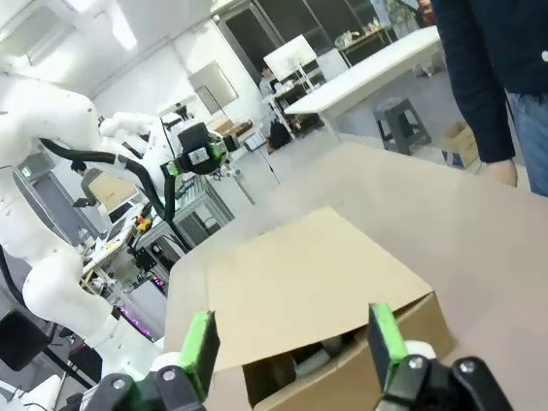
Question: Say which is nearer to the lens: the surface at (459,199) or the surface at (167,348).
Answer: The surface at (459,199).

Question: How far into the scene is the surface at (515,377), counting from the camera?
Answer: 21.5 centimeters.

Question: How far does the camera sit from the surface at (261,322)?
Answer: 32.1 centimeters.

